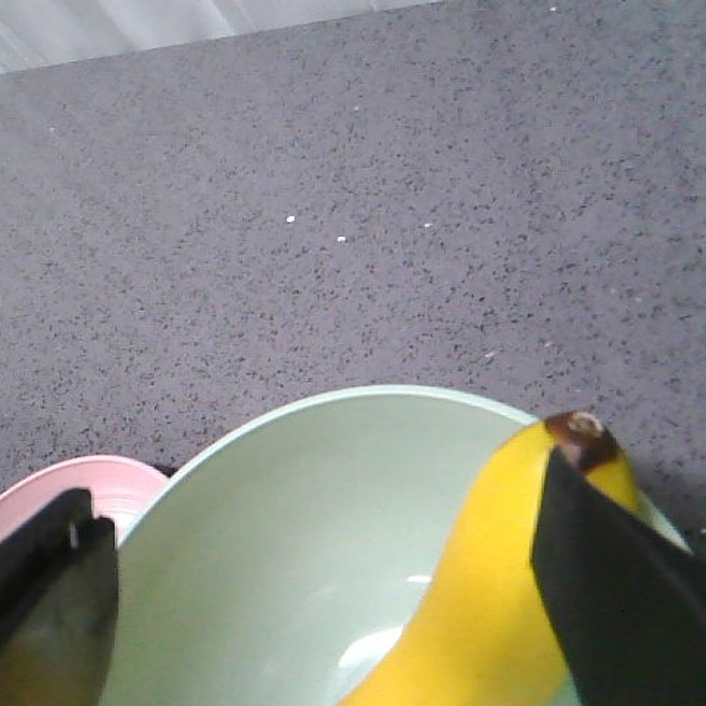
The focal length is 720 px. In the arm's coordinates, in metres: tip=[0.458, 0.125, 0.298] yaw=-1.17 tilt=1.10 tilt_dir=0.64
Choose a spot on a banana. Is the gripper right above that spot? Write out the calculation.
Banana: pixel (478, 646)
Where the gripper would land: (479, 674)
Gap right in the image ≈ 0.002 m
Gap up in the image ≈ 0.005 m
Image right, in the arm's axes = (cos(yaw), sin(yaw)) = (cos(-1.17), sin(-1.17)) = (0.390, -0.921)
Image up, in the arm's axes = (-sin(yaw), cos(yaw)) = (0.921, 0.390)
Move = gap right × image right + gap up × image up = 0.002 × (0.390, -0.921) + 0.005 × (0.921, 0.390) = (0.005, 0.000) m
Goal = tip + move = (0.458, 0.125) + (0.005, 0.000) = (0.463, 0.125) m
Length of the move = √(0.005² + 0.000²) = 0.005 m
Lined up (within 0.02 m)? 0.005 < 0.02, so yes
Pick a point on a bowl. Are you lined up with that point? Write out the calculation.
Bowl: pixel (275, 569)
Where the gripper would land: (479, 674)
Gap right in the image ≈ -0.084 m
Gap up in the image ≈ 0.058 m
Image right, in the arm's axes = (cos(yaw), sin(yaw)) = (cos(-1.17), sin(-1.17)) = (0.390, -0.921)
Image up, in the arm's axes = (-sin(yaw), cos(yaw)) = (0.921, 0.390)
Move = gap right × image right + gap up × image up = -0.084 × (0.390, -0.921) + 0.058 × (0.921, 0.390) = (0.021, 0.100) m
Goal = tip + move = (0.458, 0.125) + (0.021, 0.100) = (0.479, 0.225) m
Length of the move = √(0.021² + 0.100²) = 0.102 m
Lined up (within 0.02 m)? 0.102 ≥ 0.02, so no
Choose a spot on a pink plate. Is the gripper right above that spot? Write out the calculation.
Pink plate: pixel (122, 484)
Where the gripper would land: (479, 674)
Gap right in the image ≈ -0.179 m
Gap up in the image ≈ 0.124 m
Image right, in the arm's axes = (cos(yaw), sin(yaw)) = (cos(-1.17), sin(-1.17)) = (0.390, -0.921)
Image up, in the arm's axes = (-sin(yaw), cos(yaw)) = (0.921, 0.390)
Move = gap right × image right + gap up × image up = -0.179 × (0.390, -0.921) + 0.124 × (0.921, 0.390) = (0.044, 0.213) m
Goal = tip + move = (0.458, 0.125) + (0.044, 0.213) = (0.502, 0.338) m
Length of the move = √(0.044² + 0.213²) = 0.217 m
Lined up (within 0.02 m)? 0.217 ≥ 0.02, so no
